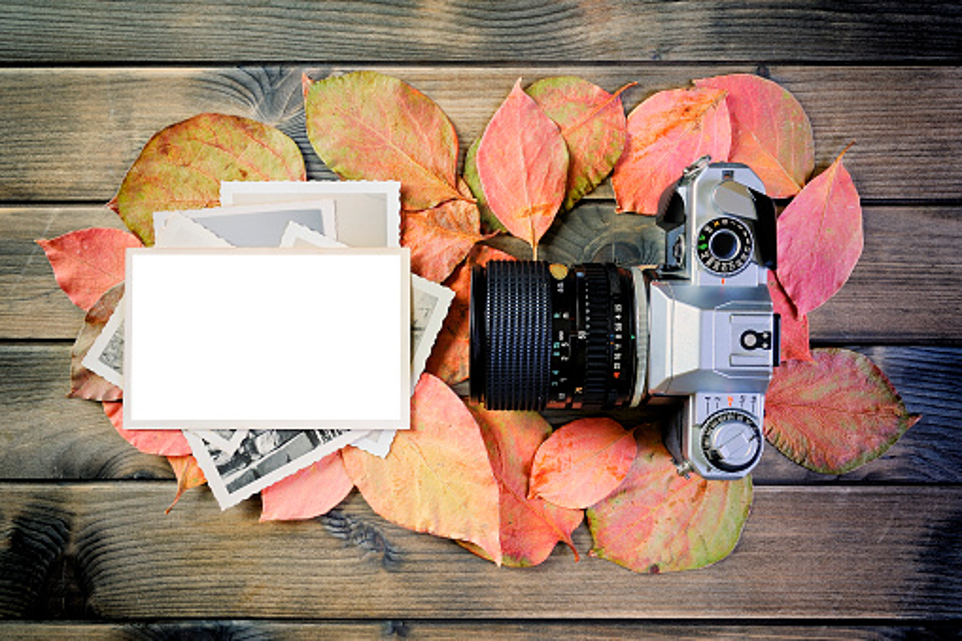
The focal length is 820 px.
[request] Checking: how far is the vintage 35mm film camera at (649,326) from my camera right now (inches)?
[reply] Approximately 13.5 inches.
[request] Checking: how far is the zoom ring on lens at (518,335) from my camera right now (inches)?
[reply] Approximately 13.7 inches.
[request] Checking: how far is the autumn leaf at (201,167) from my camera right now (inches)?
[reply] Approximately 15.7 inches.
